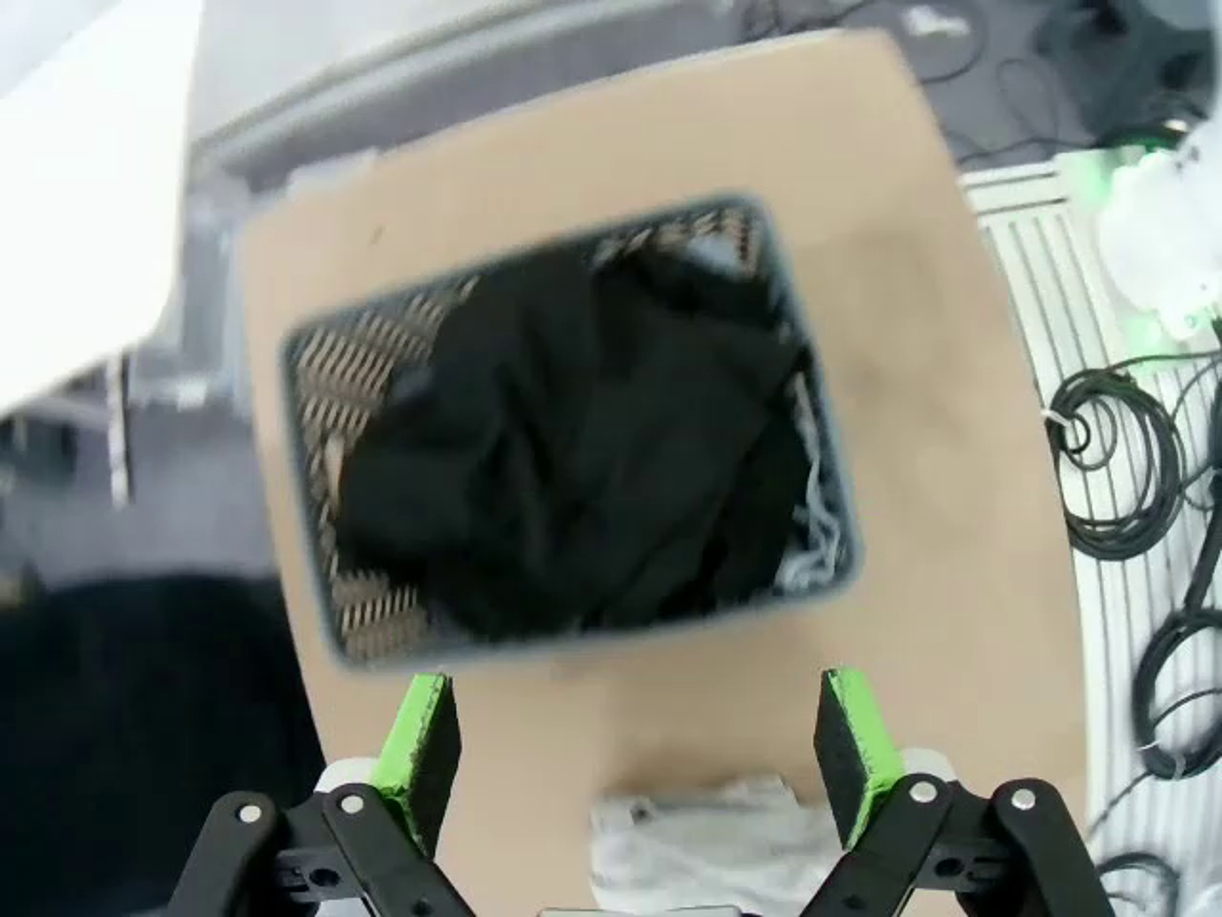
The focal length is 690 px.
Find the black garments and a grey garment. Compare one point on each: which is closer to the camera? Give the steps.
Black garments: pixel (575, 461), depth ≈ 32.1 cm
Grey garment: pixel (716, 841), depth ≈ 40.1 cm
Depths: 32.1 < 40.1
Answer: black garments
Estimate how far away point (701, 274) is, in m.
0.353
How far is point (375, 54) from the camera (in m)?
1.501
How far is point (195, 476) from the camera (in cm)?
155.3
